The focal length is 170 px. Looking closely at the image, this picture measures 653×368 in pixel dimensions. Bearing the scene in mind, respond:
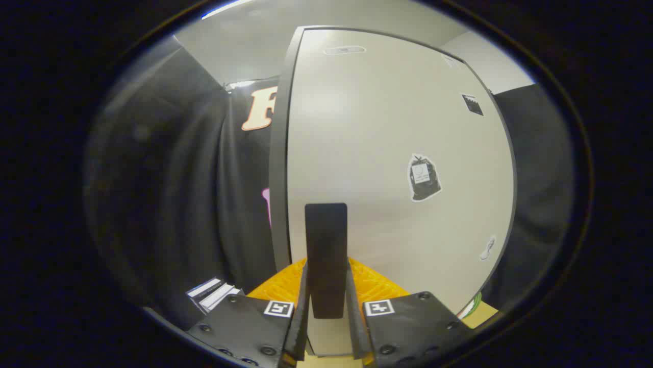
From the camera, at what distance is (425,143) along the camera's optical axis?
0.146m

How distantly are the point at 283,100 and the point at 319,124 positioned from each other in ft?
0.167

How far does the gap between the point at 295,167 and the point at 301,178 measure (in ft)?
0.041

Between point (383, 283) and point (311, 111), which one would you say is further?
point (311, 111)

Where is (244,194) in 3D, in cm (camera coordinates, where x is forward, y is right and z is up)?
(69.7, -39.8, -2.3)

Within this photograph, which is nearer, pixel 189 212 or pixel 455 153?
pixel 455 153

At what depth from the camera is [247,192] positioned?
696mm

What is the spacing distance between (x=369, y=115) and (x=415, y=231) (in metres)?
0.137

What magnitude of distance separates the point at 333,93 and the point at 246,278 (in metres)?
0.937

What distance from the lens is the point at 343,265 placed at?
0.374 ft

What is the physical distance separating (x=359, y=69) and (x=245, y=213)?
2.457ft

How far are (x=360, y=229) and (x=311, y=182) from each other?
0.214ft

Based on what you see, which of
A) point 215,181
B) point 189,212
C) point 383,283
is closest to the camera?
point 383,283

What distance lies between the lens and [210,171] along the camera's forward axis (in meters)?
0.674

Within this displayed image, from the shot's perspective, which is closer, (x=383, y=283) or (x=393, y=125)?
(x=383, y=283)

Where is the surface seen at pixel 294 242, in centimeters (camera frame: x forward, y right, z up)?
(14.5, -3.4, -5.4)

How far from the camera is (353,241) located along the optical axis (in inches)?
5.71

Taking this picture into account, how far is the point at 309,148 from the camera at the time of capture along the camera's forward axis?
0.474 feet

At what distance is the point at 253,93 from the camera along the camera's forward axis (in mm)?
723

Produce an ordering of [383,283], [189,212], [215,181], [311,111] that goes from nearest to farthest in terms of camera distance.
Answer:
[383,283], [311,111], [189,212], [215,181]

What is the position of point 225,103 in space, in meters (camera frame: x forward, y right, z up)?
(0.718, -0.632, 0.597)

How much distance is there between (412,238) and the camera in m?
0.146

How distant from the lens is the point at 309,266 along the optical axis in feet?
0.375
